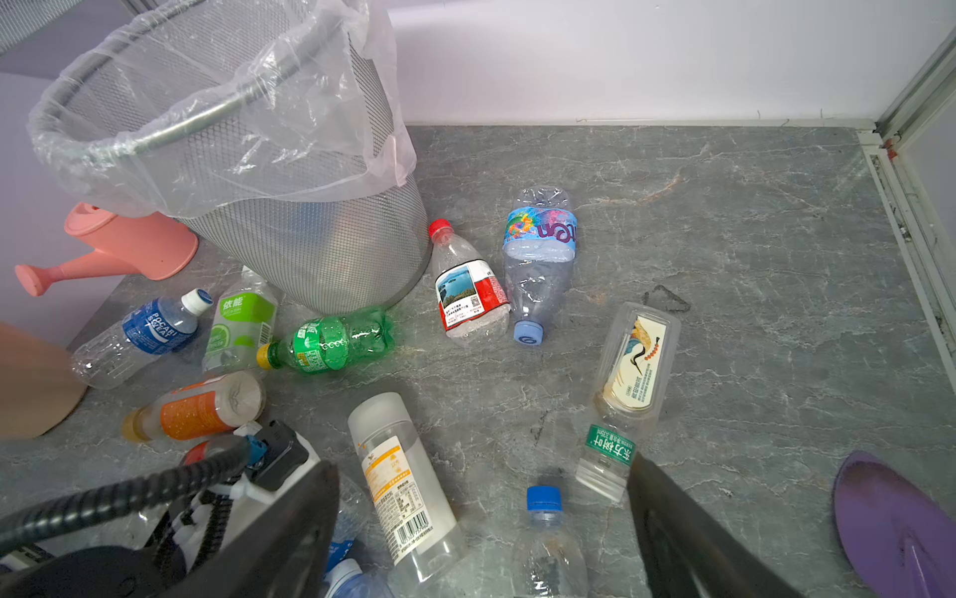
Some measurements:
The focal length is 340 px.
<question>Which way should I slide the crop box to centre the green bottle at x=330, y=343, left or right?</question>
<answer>left</answer>
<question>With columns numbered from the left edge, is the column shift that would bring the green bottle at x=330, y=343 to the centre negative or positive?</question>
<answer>positive</answer>
